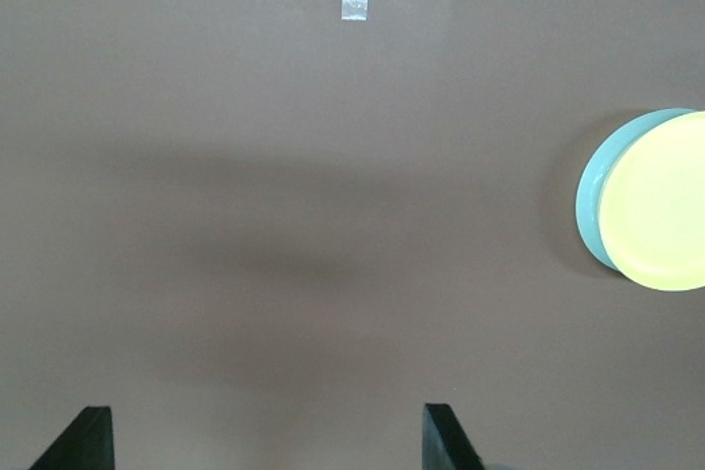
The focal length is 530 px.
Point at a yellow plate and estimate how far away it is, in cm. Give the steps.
Pixel: (667, 194)
Edges: (665, 123), (665, 289)
Size in the image = 289 − 123 = 166 px
Physical size ≈ 16.7 cm
Distance from the camera = focal length × physical size ÷ size in the image = 530 × 16.7 ÷ 166 = 53.3 cm
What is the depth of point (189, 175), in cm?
54.0
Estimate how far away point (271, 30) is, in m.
0.50
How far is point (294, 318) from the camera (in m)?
0.59
